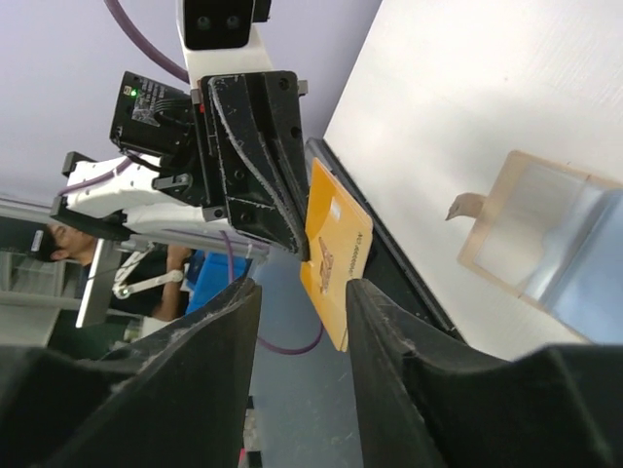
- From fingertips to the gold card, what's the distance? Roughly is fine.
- 4 cm
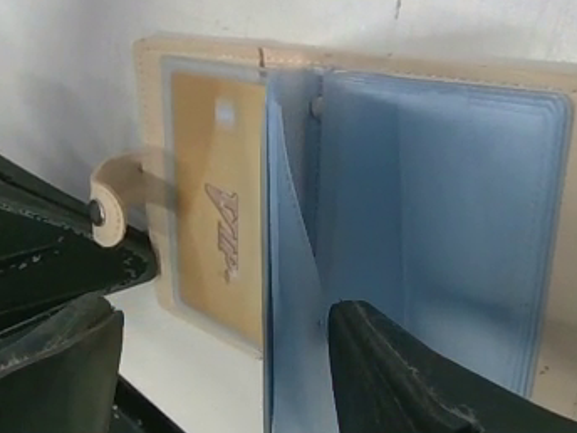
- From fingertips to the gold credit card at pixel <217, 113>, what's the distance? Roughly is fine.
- 8 cm
